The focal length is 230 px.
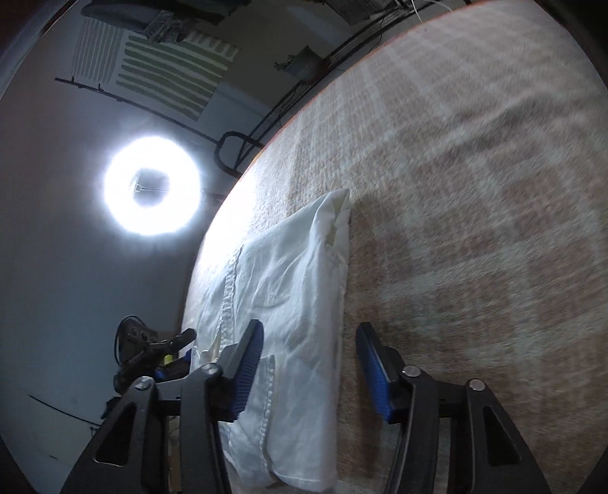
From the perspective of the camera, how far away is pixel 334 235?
0.153m

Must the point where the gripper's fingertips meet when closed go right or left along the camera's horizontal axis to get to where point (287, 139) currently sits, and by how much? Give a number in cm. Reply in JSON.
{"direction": "left", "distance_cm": 3.1}

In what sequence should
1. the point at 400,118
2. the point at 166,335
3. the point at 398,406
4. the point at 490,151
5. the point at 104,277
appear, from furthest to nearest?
the point at 166,335
the point at 104,277
the point at 400,118
the point at 490,151
the point at 398,406

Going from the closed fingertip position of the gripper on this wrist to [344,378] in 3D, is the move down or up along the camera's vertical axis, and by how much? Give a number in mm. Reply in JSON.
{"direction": "down", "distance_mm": 27}

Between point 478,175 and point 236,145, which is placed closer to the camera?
point 478,175

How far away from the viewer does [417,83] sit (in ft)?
0.455

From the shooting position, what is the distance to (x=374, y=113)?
0.173m

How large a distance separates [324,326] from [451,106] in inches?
6.60

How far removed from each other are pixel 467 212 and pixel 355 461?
139 millimetres

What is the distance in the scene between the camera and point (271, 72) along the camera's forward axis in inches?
37.99

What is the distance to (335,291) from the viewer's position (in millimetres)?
139

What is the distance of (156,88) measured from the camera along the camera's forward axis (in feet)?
2.154

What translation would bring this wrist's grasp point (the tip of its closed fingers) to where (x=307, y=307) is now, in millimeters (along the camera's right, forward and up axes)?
(0, 5, 12)

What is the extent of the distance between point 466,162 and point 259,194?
0.306 meters

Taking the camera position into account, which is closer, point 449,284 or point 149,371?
point 449,284

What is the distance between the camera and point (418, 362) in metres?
0.090

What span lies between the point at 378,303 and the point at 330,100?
0.934 ft

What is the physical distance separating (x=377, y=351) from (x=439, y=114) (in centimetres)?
15.2

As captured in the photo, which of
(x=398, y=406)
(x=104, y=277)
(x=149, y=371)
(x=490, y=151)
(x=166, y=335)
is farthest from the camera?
(x=166, y=335)

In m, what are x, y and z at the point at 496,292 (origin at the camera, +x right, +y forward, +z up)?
(0.078, 0.072, -0.011)

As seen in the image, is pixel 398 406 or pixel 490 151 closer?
pixel 398 406

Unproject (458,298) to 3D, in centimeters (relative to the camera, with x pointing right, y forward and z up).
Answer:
(6.6, 8.5, -1.5)

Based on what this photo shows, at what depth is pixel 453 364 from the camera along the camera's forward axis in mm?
77

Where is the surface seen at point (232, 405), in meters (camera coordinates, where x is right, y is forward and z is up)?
(-0.026, 0.070, -0.051)

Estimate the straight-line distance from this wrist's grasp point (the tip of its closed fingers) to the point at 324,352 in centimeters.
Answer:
1.7

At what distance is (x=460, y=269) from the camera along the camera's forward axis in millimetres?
88

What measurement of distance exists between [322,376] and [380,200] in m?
0.111
